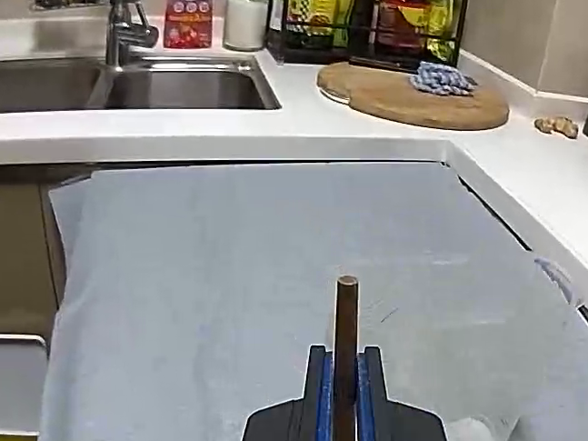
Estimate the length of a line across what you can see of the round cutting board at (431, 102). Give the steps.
Physical span ≈ 33.4 cm
Edges: (317, 83), (508, 116)
Apparent span = sqrt((508 - 317)^2 + (116 - 83)^2) = 194 px
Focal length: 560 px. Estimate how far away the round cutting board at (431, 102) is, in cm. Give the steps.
Distance from the camera = focal length * physical span / apparent span = 560 * 33.4 / 194 = 96.4 cm
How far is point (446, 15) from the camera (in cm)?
115.0
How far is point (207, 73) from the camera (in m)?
1.068
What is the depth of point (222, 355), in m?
0.441
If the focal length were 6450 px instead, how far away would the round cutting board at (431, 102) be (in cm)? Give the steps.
Distance from the camera = focal length * physical span / apparent span = 6450 * 33.4 / 194 = 1110.5 cm
